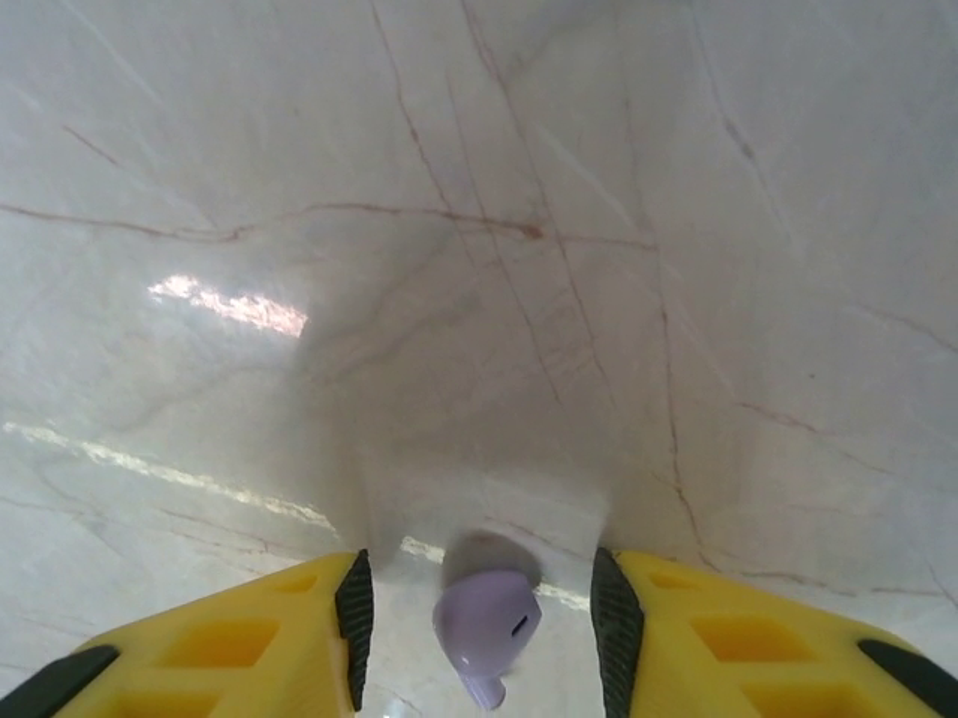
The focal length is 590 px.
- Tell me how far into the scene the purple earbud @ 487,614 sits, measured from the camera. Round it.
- Around 0.09 m
